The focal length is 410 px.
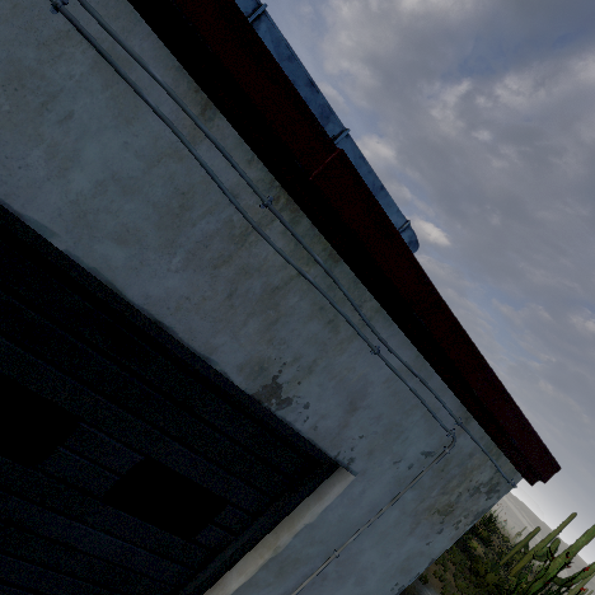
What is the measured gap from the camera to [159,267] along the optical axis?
5.37 feet

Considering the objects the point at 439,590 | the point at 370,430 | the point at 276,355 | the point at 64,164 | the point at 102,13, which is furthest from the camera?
the point at 439,590

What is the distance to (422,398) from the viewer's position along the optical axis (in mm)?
2552

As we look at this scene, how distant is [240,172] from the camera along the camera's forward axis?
5.14ft

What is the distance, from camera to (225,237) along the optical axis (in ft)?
5.53

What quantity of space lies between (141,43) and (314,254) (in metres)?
1.07

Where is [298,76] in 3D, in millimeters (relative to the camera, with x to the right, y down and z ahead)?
(3, -1522, 2655)

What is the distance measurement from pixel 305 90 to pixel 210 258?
1.69m

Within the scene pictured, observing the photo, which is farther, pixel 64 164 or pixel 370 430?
pixel 370 430

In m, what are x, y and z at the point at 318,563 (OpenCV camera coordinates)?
(0.13, 1.74, 2.90)

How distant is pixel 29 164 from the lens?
1.31 m

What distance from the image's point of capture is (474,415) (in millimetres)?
2745

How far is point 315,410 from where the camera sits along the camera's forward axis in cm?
230

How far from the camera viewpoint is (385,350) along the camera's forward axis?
2.30 meters

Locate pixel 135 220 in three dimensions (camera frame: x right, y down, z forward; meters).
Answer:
(-0.63, -0.30, 1.52)

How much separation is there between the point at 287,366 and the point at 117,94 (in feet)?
4.69

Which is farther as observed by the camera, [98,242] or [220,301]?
[220,301]

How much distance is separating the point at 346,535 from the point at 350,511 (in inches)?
8.6

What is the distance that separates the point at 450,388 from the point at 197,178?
1.92 meters

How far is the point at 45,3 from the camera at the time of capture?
1.14 metres

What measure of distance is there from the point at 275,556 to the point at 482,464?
1571 mm

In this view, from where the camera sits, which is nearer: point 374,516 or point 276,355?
point 276,355

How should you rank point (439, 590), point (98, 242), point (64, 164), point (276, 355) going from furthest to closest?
point (439, 590)
point (276, 355)
point (98, 242)
point (64, 164)
